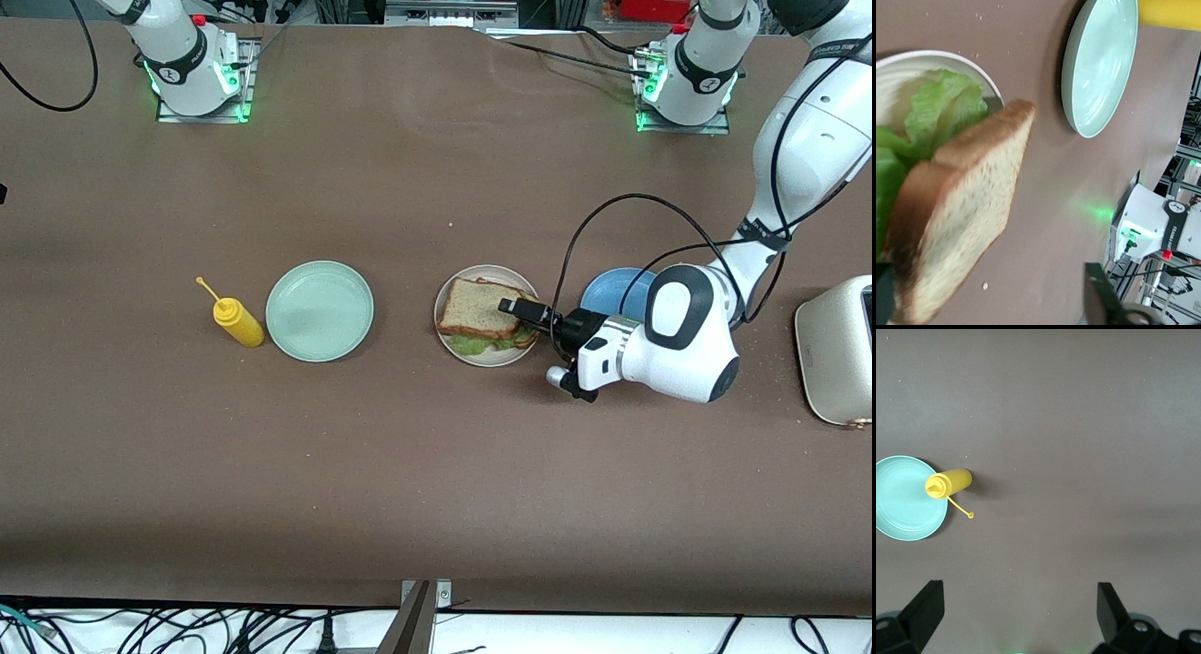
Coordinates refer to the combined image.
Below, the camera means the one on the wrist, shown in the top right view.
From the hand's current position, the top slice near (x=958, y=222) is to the left.
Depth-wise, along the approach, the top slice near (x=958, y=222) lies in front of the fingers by 34 mm.
